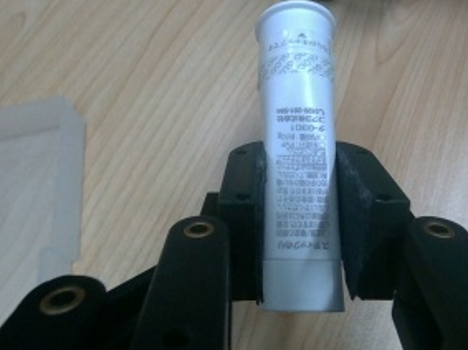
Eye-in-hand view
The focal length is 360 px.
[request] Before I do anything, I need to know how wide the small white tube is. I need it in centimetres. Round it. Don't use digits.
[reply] two centimetres
